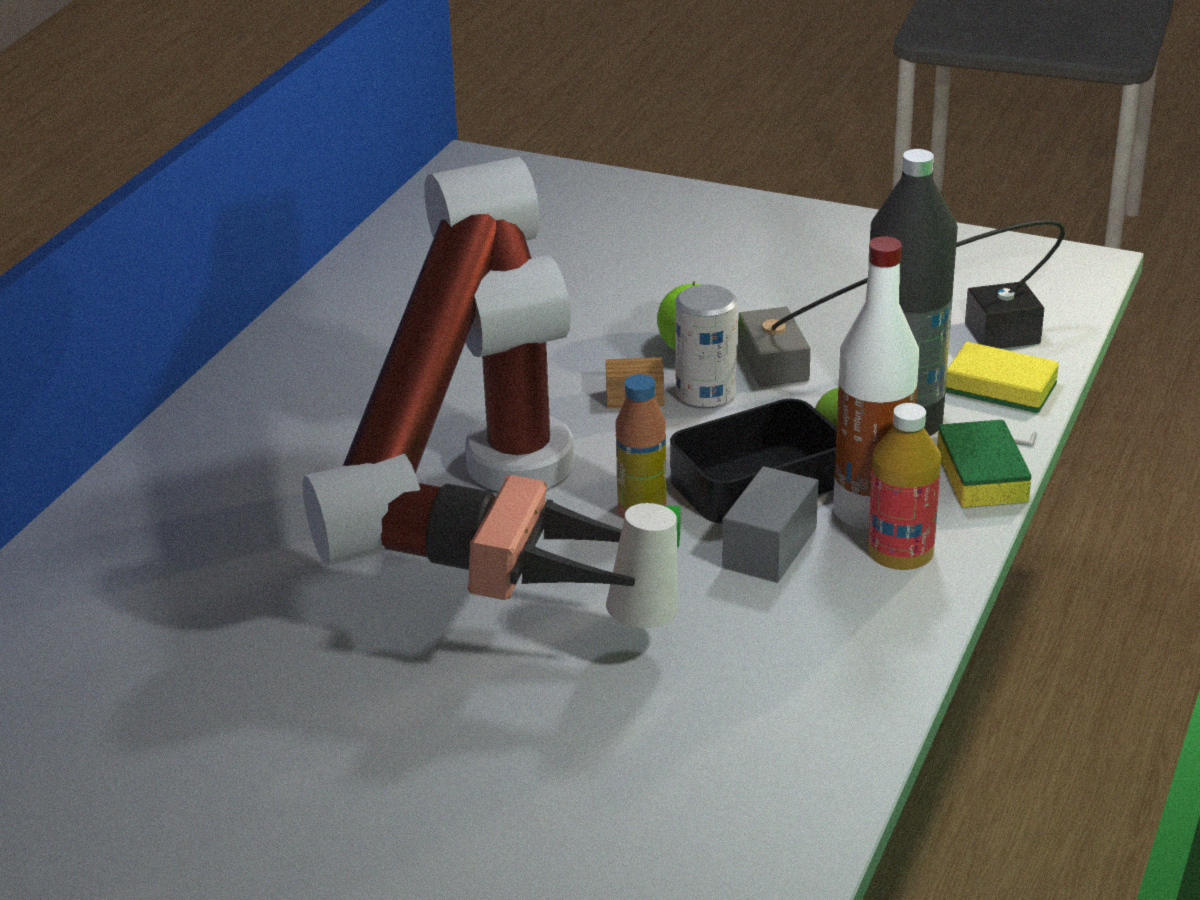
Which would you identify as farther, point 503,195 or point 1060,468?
point 1060,468

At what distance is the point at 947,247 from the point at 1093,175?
2.221 m

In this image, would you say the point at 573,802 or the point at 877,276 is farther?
the point at 877,276

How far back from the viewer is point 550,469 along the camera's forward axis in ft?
7.222

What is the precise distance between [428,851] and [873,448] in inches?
24.13

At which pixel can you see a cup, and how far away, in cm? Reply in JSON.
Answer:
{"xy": [647, 567], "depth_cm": 191.5}

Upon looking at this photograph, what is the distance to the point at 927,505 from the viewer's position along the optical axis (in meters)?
2.049

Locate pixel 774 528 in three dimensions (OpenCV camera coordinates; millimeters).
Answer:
(166, 75, 2044)

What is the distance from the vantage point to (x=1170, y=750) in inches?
111.73

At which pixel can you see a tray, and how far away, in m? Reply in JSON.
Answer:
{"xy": [747, 447], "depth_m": 2.263}

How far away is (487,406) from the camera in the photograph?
219.8 cm

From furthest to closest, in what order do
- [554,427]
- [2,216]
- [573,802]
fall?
1. [2,216]
2. [554,427]
3. [573,802]

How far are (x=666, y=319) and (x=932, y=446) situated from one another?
1.505 ft

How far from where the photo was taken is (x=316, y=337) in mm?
2488

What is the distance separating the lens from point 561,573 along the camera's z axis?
1920 mm

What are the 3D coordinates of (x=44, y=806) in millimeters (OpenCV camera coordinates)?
(-474, 304, 1832)

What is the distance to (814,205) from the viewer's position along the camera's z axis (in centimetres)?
273.7

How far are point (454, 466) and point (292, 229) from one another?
472mm

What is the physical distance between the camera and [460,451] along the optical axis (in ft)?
7.476
